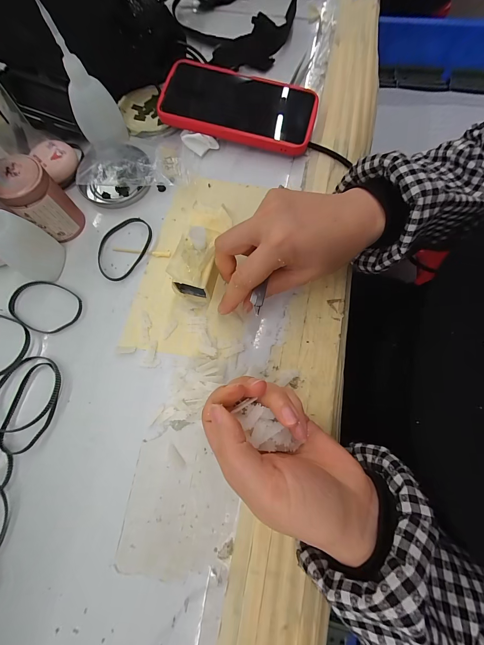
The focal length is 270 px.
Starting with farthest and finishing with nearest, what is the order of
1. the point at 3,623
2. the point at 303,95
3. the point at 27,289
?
the point at 303,95
the point at 27,289
the point at 3,623

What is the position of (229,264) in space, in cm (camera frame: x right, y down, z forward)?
(-1.1, -4.8, 22.7)

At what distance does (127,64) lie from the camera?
31.9 centimetres

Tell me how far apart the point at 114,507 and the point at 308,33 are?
0.59m

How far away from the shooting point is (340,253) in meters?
0.21

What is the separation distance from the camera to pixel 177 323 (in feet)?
0.82

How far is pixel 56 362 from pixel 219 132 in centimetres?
28.3

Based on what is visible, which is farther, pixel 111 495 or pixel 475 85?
pixel 475 85

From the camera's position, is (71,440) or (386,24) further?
(386,24)

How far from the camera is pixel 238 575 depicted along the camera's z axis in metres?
0.20

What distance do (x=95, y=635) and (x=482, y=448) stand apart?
0.34 metres

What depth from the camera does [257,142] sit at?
291mm

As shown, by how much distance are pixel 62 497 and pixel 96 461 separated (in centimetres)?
3.5

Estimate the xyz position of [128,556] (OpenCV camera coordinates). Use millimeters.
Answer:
(-85, 175, 203)

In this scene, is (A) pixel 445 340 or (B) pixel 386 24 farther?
(B) pixel 386 24

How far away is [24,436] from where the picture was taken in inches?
8.67

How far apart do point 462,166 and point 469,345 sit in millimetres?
164

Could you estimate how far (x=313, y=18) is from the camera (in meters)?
0.37

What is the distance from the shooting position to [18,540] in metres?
0.21

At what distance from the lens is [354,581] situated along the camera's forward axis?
0.15m

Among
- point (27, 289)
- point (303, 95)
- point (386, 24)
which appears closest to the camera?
point (27, 289)

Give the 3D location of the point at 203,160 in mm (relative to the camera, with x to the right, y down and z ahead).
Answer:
(-43, -181, 303)

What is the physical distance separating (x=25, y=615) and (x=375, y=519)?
0.823 feet
